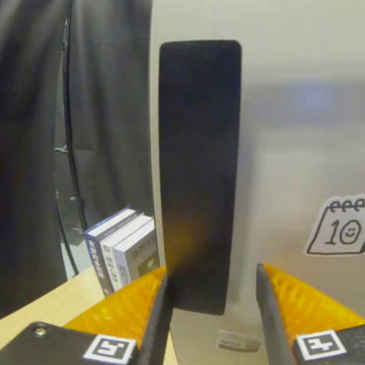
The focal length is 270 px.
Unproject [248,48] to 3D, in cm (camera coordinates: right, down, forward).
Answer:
(2.6, -6.3, 9.8)

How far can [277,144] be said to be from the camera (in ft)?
0.354

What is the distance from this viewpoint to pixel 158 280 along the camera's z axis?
0.123m

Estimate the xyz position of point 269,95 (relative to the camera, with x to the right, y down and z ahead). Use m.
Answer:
(0.035, -0.041, 0.102)

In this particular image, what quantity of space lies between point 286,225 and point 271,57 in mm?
85

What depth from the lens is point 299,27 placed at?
3.47 inches

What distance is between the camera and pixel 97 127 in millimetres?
764

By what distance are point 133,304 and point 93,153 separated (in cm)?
75.8

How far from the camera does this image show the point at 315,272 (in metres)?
0.123

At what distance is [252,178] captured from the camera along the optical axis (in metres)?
0.116

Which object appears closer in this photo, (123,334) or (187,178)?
(123,334)

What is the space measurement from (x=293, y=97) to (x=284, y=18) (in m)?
0.040

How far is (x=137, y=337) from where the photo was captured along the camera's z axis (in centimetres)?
7.8

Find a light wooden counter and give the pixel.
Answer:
(45,313)

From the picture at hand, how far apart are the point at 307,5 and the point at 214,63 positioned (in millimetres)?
54

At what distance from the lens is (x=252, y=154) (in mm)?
112

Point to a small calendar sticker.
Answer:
(347,226)
